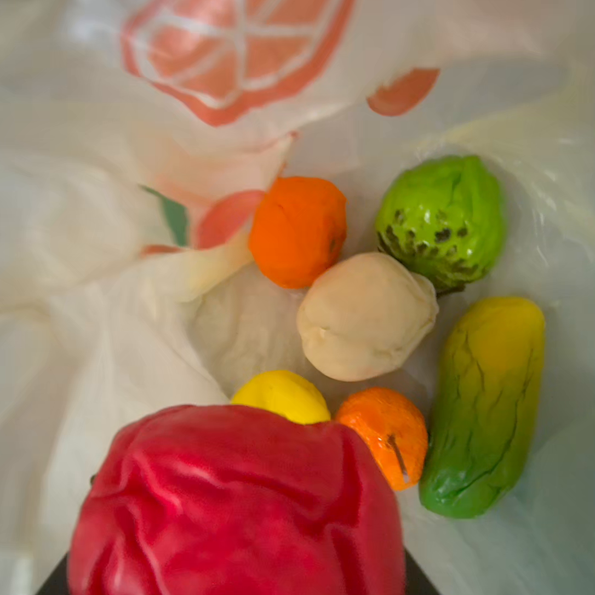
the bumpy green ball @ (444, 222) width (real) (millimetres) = 68
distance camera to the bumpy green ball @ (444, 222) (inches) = 7.7
